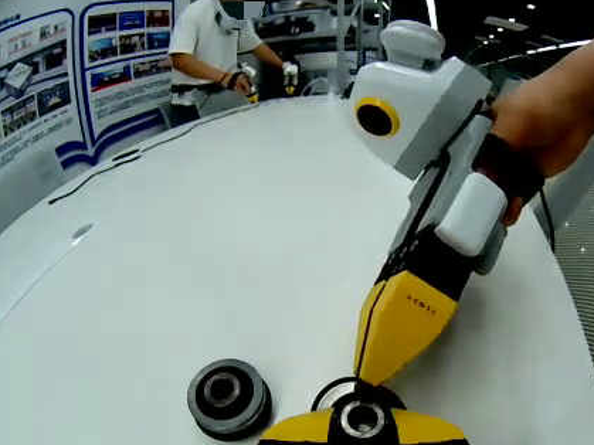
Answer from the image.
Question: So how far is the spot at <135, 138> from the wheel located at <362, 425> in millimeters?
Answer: Between the spot at <135, 138> and the wheel located at <362, 425>, the distance is 2584 mm.

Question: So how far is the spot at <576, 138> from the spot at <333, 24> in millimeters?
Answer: Between the spot at <576, 138> and the spot at <333, 24>, the distance is 2540 mm.

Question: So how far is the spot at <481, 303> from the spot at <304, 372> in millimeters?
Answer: Between the spot at <481, 303> and the spot at <304, 372>, the distance is 131 mm.

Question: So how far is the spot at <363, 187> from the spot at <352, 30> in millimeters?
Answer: Between the spot at <363, 187> and the spot at <352, 30>, the distance is 2813 mm.

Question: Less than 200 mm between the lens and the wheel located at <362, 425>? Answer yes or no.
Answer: yes

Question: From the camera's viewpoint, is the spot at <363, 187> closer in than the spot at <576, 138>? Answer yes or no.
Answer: no

